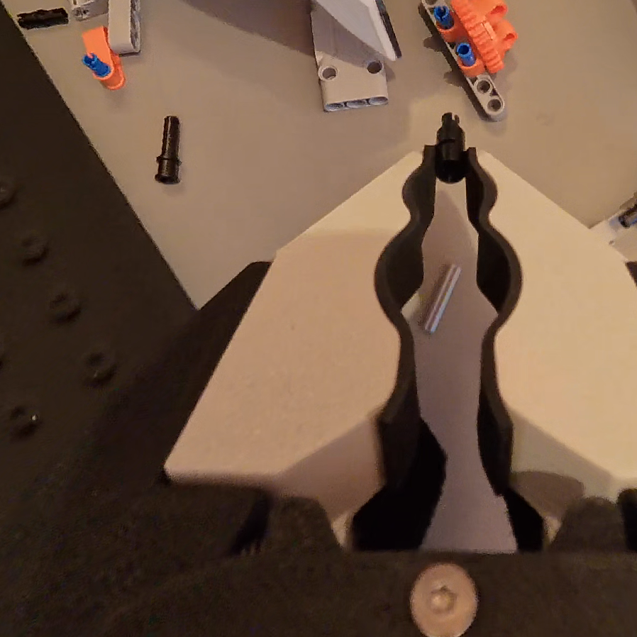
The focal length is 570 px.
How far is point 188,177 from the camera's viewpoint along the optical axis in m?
0.21

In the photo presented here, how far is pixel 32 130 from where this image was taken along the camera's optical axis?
0.678 feet

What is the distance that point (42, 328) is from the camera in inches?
7.66

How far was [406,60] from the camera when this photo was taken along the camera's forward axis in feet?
0.65

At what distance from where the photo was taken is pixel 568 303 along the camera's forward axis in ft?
0.27

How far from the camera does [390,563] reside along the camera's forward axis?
57 mm

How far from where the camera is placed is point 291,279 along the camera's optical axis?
0.09m

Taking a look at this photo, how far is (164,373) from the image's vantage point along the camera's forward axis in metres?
0.08

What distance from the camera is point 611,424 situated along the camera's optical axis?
66mm

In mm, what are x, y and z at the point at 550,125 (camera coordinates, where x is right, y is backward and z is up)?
(83, -184, 69)
